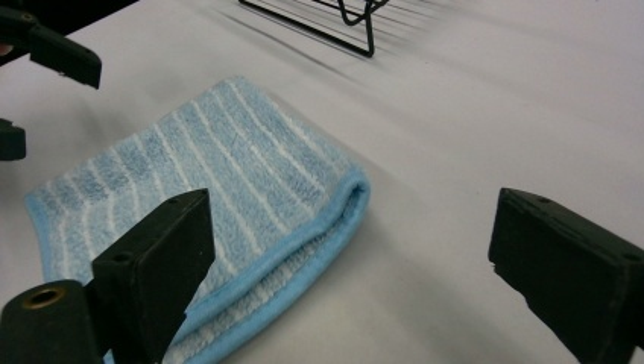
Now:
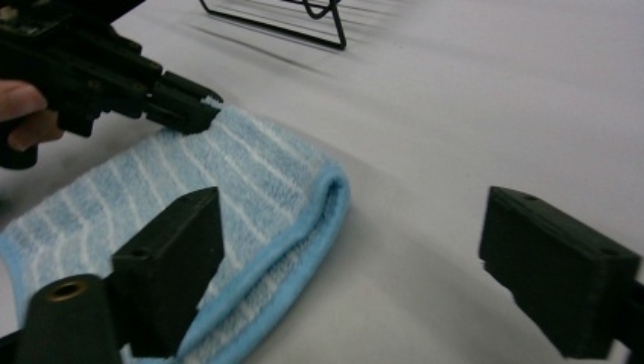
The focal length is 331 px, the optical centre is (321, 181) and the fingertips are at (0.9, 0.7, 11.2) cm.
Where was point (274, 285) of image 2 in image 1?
[289, 273]
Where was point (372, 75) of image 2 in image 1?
[396, 85]
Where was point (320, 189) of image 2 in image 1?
[344, 190]
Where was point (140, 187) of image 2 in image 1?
[165, 164]
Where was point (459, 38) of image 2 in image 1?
[483, 61]
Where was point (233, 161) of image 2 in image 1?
[259, 152]
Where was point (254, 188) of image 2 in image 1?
[278, 181]
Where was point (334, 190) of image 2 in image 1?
[356, 193]
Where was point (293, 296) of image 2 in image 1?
[306, 285]
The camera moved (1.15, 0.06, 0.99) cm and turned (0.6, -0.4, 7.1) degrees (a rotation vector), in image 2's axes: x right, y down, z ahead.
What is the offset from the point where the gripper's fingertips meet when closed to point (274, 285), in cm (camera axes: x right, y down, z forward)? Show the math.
In image 1: (289, 273)
Lens distortion: small
With the camera's turn undone = (289, 273) rotated by (-0.6, 0.4, -7.1) degrees = (303, 280)
Parallax in x = 303 - 274 = 29 px
Pixels from centre = 303 - 321 = -18 px
Depth = (focal length * move right - pixels from centre * move ahead) / parallax = (331 * 1.15 - (-18) * 0.99) / 29 = (380.65 - (-17.82)) / 29 = 398.47 / 29 = 13.7 cm
Right of the camera = (x - centre x) * depth / focal length = (274 - 321) * 13.7 / 331 = -1.9 cm
Down from the camera = (y - centre y) * depth / focal length = (285 - 181) * 13.7 / 331 = 4.3 cm
Offset = (right, down, depth) - fingertips = (-1.9, 4.3, 13.7) - (0.9, 0.7, 11.2) = (-2.8, 3.6, 2.5) cm
Is that point where the fingertips would close? no
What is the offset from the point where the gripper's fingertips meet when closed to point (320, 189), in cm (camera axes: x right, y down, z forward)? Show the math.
In image 1: (344, 190)
Lens distortion: small
With the camera's turn undone = (344, 190) rotated by (-0.6, 0.4, -7.1) degrees = (347, 190)
Parallax in x = 347 - 320 = 27 px
Pixels from centre = 347 - 321 = 26 px
Depth = (focal length * move right - pixels from centre * move ahead) / parallax = (331 * 1.15 - 26 * 0.99) / 27 = (380.65 - 25.74) / 27 = 354.91 / 27 = 13.1 cm
Right of the camera = (x - centre x) * depth / focal length = (320 - 321) * 13.1 / 331 = 0.0 cm
Down from the camera = (y - centre y) * depth / focal length = (189 - 181) * 13.1 / 331 = 0.3 cm
Offset = (right, down, depth) - fingertips = (0.0, 0.3, 13.1) - (0.9, 0.7, 11.2) = (-0.9, -0.4, 1.9) cm
Is that point where the fingertips would close? no
